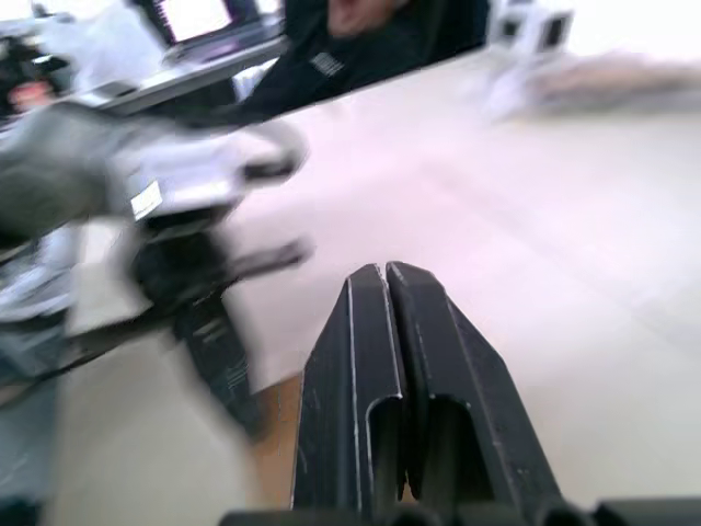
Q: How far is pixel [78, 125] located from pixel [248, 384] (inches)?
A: 7.0 in
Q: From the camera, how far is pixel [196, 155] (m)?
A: 0.183 m
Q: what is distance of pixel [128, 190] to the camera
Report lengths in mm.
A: 187 mm
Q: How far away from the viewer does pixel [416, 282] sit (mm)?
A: 81 mm
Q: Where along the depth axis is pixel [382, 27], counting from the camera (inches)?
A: 33.5 in
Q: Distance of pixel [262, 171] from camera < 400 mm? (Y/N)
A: Y
